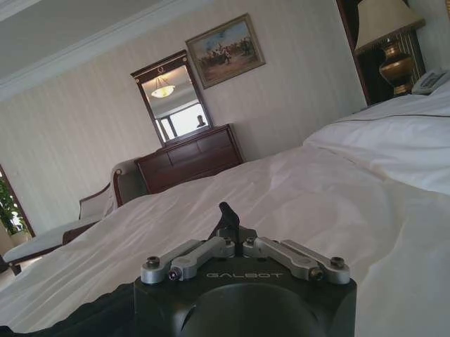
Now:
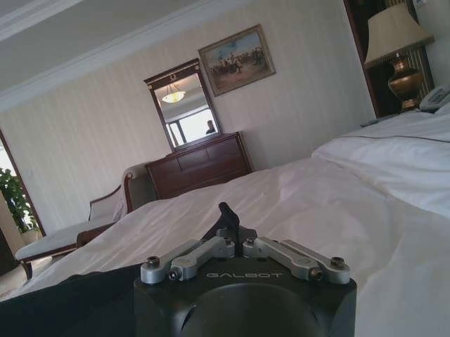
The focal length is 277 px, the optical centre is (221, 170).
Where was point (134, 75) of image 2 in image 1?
[121, 69]
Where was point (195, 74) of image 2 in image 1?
[183, 66]
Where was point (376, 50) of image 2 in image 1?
[366, 35]
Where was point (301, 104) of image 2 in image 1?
[292, 95]
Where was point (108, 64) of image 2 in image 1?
[93, 58]
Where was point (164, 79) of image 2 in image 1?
[151, 72]
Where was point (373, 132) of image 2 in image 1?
[367, 115]
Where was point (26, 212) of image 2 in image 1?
[14, 213]
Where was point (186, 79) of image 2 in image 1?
[174, 72]
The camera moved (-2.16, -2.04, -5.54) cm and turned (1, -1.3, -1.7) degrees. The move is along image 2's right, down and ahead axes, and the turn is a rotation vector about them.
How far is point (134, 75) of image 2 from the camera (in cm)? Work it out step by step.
In image 1: (121, 69)
Lens distortion: small
With the camera's turn undone = (121, 69) rotated by (-1, 1.3, 1.7) degrees = (132, 72)
Disparity in y = 72 - 75 = -3 px, too small to triangulate
Depth ≈ 353.0 cm
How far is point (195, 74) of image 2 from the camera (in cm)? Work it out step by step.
In image 1: (183, 66)
Lens distortion: small
With the camera's turn undone = (183, 66) rotated by (-1, 1.3, 1.7) degrees = (193, 71)
Disparity in y = 71 - 74 = -3 px, too small to triangulate
Depth ≈ 340.5 cm
